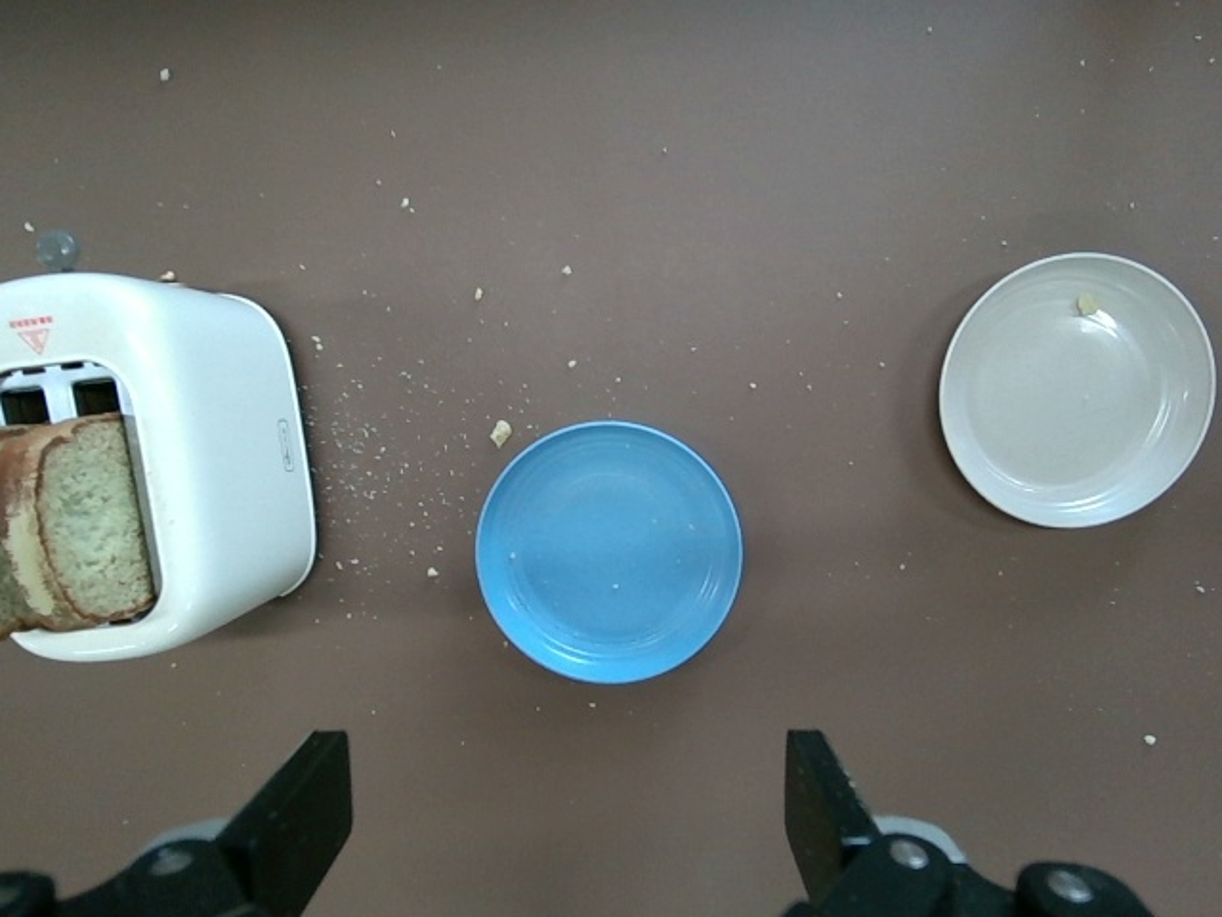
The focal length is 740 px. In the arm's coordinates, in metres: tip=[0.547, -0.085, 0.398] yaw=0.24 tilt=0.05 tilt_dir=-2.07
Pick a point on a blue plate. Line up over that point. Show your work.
Blue plate: pixel (608, 539)
Going straight down, the gripper lands at: (624, 482)
Error right in the image ≈ -0.014 m
Error up in the image ≈ -0.044 m
Image right, in the arm's axes = (cos(yaw), sin(yaw)) = (cos(0.24), sin(0.24)) = (0.971, 0.238)
Image up, in the arm's axes = (-sin(yaw), cos(yaw)) = (-0.238, 0.971)
Move = error right × image right + error up × image up = -0.014 × (0.971, 0.238) + (-0.044) × (-0.238, 0.971) = (-0.003, -0.046) m
Target = tip + move = (0.547, -0.085) + (-0.003, -0.046) = (0.544, -0.131) m
Length of the move = √((-0.003)² + (-0.046)²) = 0.046 m
Lined up to begin with (within 0.02 m)? 0.046 ≥ 0.02, so no
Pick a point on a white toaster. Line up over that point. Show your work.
White toaster: pixel (193, 363)
Going straight down, the gripper lands at: (624, 482)
Error right in the image ≈ -0.246 m
Error up in the image ≈ 0.093 m
Image right, in the arm's axes = (cos(yaw), sin(yaw)) = (cos(0.24), sin(0.24)) = (0.971, 0.238)
Image up, in the arm's axes = (-sin(yaw), cos(yaw)) = (-0.238, 0.971)
Move = error right × image right + error up × image up = -0.246 × (0.971, 0.238) + 0.093 × (-0.238, 0.971) = (-0.261, 0.032) m
Target = tip + move = (0.547, -0.085) + (-0.261, 0.032) = (0.286, -0.053) m
Length of the move = √((-0.261)² + 0.032²) = 0.263 m
Lined up to begin with (within 0.02 m)? 0.263 ≥ 0.02, so no
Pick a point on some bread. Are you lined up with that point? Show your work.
Bread: pixel (73, 553)
Going straight down, the gripper lands at: (624, 482)
Error right in the image ≈ -0.267 m
Error up in the image ≈ 0.000 m
Image right, in the arm's axes = (cos(yaw), sin(yaw)) = (cos(0.24), sin(0.24)) = (0.971, 0.238)
Image up, in the arm's axes = (-sin(yaw), cos(yaw)) = (-0.238, 0.971)
Move = error right × image right + error up × image up = -0.267 × (0.971, 0.238) + 0.000 × (-0.238, 0.971) = (-0.259, -0.064) m
Target = tip + move = (0.547, -0.085) + (-0.259, -0.064) = (0.288, -0.149) m
Length of the move = √((-0.259)² + (-0.064)²) = 0.267 m
Lined up (within 0.02 m)? 0.267 ≥ 0.02, so no
